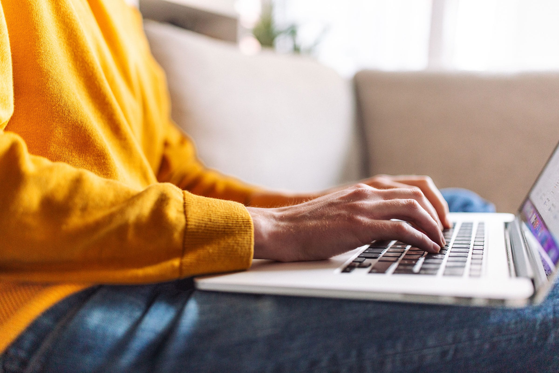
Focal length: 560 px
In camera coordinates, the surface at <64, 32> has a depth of 51.4 cm.
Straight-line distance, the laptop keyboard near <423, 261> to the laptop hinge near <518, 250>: 11.5 cm.
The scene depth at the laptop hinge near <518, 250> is 48.9 cm.
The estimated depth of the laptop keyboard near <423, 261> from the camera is 43.0 cm.
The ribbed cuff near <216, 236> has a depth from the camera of 41.5 cm.
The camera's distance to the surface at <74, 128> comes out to 48.5 cm.
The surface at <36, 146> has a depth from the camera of 47.1 cm.
